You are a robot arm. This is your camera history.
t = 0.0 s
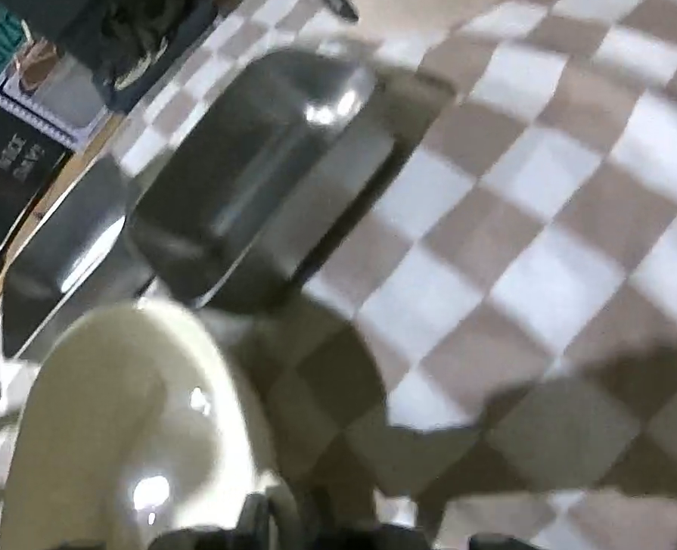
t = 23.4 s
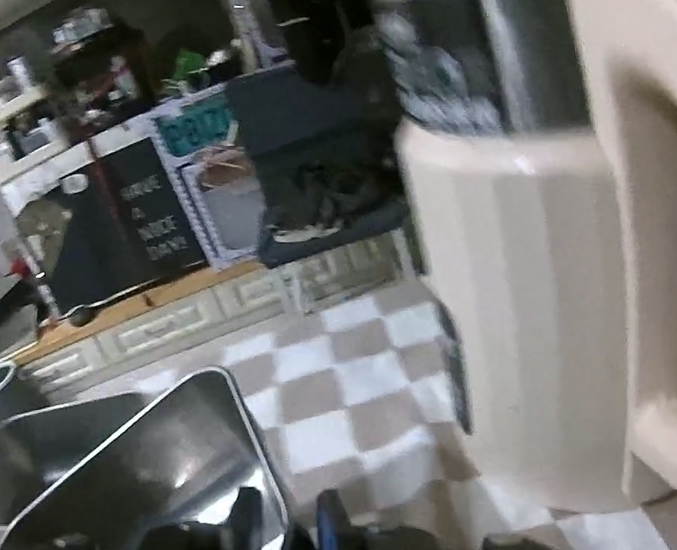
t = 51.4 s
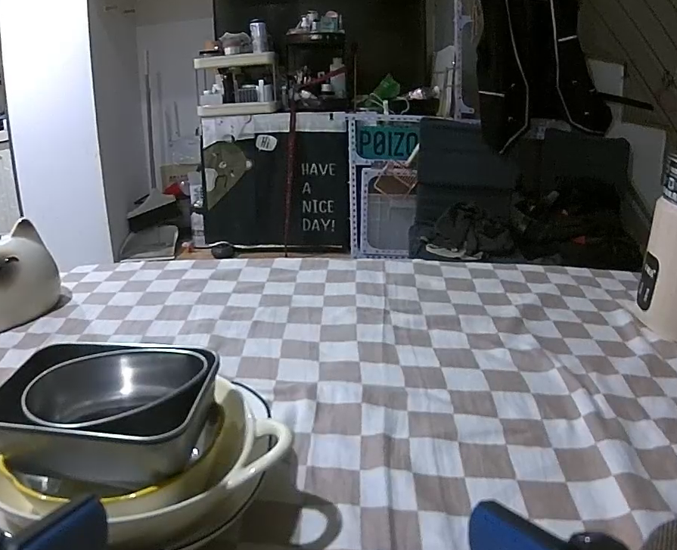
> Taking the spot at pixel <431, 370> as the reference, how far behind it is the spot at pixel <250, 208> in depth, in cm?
174.7 centimetres.
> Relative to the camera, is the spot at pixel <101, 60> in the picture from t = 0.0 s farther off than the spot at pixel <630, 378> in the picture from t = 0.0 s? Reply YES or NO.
YES.
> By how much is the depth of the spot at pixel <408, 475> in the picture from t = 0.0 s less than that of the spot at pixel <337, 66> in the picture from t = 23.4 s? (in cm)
143.4 centimetres.
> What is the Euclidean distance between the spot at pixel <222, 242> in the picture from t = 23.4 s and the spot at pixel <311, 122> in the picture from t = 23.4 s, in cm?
54.0 centimetres.
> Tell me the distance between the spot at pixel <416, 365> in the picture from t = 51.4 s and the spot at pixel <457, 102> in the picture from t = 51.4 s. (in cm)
167.4 centimetres.
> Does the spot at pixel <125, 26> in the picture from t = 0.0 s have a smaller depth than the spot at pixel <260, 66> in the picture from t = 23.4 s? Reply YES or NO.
YES.
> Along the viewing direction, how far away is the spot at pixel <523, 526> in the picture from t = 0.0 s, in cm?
14.9 centimetres.
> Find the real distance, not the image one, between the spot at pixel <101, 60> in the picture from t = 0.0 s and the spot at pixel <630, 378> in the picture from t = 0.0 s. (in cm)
174.1 centimetres.
